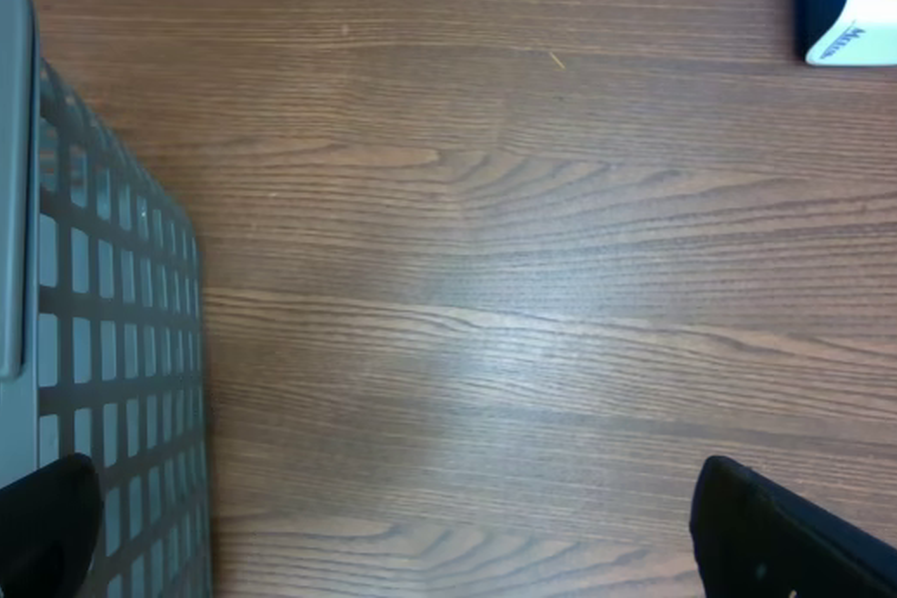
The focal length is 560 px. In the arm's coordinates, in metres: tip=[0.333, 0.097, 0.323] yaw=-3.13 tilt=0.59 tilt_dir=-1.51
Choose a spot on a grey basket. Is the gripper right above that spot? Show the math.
Grey basket: pixel (18, 305)
Spot straight below the gripper: (401, 393)
Gap right in the image ≈ -0.111 m
Gap up in the image ≈ 0.036 m
Image right, in the arm's axes = (cos(yaw), sin(yaw)) = (cos(-3.13), sin(-3.13)) = (-1.000, -0.012)
Image up, in the arm's axes = (-sin(yaw), cos(yaw)) = (0.012, -1.000)
Move = gap right · image right + gap up · image up = -0.111 · (-1.000, -0.012) + 0.036 · (0.012, -1.000) = (0.111, -0.035) m
Goal = tip + move = (0.333, 0.097) + (0.111, -0.035) = (0.444, 0.062) m
Distance to move = √(0.111² + (-0.035)²) = 0.116 m
Lined up (within 0.02 m)? 0.116 ≥ 0.02, so no
